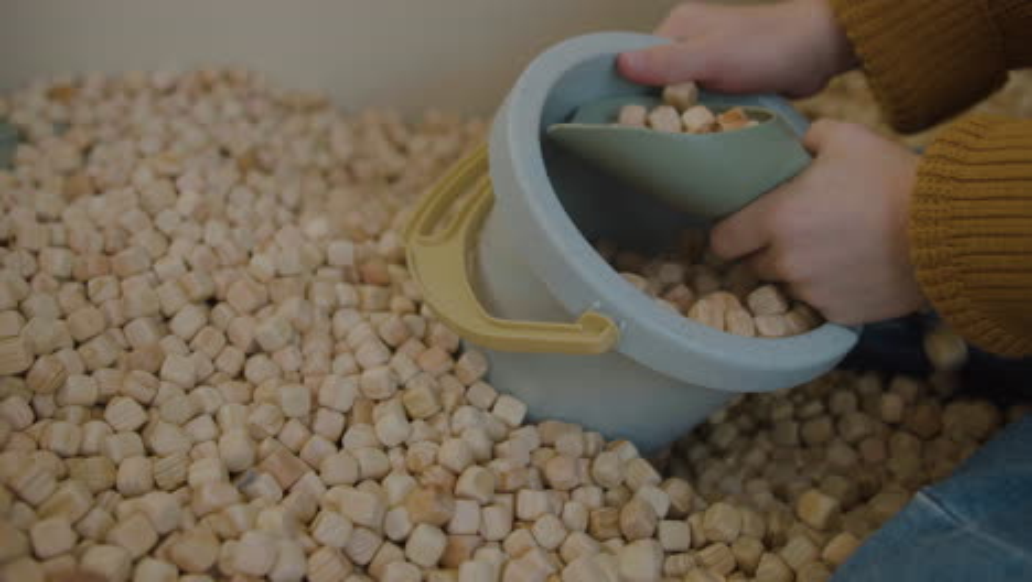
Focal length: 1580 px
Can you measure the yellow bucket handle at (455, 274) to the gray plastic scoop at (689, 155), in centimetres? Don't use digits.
Eleven centimetres.
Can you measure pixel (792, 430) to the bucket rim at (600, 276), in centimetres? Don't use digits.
Seventeen centimetres.
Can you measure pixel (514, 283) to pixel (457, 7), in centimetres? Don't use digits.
Twenty-five centimetres.
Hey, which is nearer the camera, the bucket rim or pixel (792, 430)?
The bucket rim.
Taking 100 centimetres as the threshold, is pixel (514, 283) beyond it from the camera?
No.
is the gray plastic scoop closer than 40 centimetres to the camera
No.
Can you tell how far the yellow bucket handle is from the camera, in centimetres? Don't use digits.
Sixty-four centimetres.
